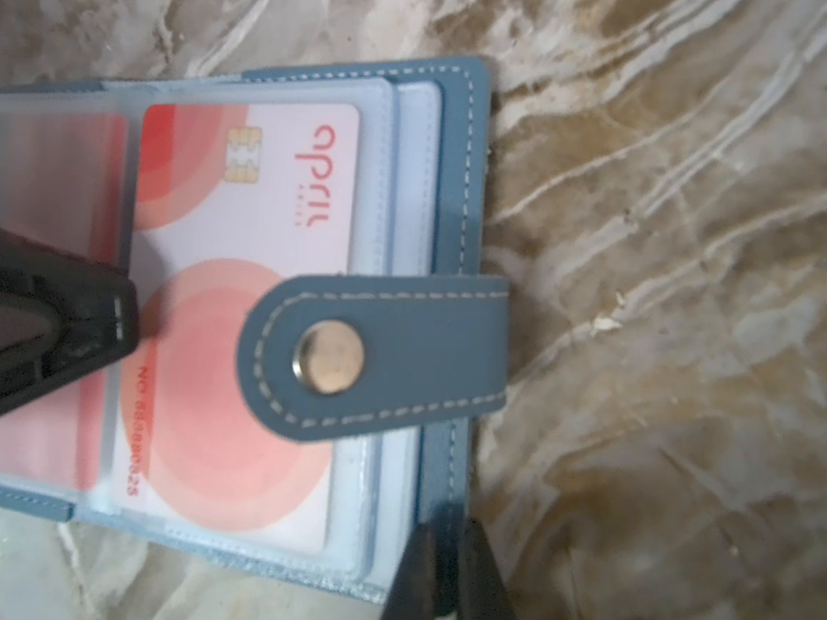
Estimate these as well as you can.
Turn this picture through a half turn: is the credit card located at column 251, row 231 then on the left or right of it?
right
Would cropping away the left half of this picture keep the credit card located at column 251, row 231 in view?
no
